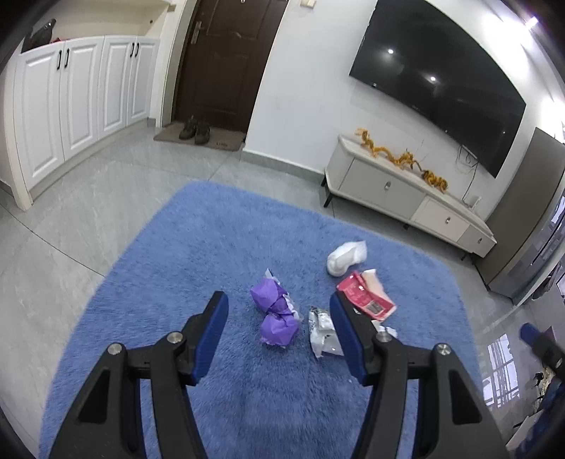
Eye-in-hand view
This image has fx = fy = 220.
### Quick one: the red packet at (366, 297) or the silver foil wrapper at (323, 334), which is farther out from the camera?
the red packet

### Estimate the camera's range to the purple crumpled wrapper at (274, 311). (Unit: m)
0.194m

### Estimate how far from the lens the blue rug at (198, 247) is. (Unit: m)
0.252m

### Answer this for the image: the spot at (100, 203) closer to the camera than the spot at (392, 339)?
no

